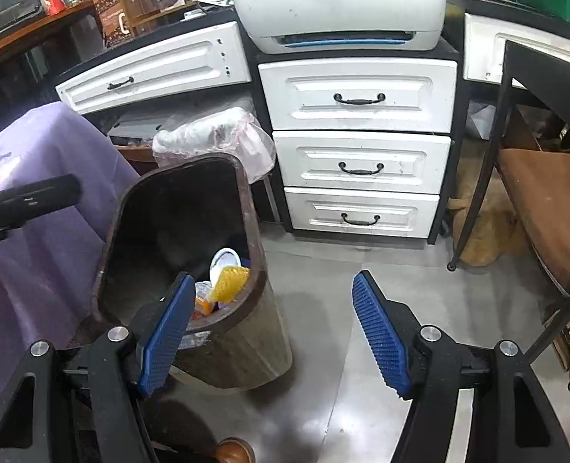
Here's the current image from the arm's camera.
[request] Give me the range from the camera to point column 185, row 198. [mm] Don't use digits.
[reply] four hundred ninety-one millimetres
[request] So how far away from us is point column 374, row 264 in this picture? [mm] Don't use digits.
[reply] eight hundred eighty-five millimetres
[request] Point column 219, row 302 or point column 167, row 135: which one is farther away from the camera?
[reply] point column 167, row 135
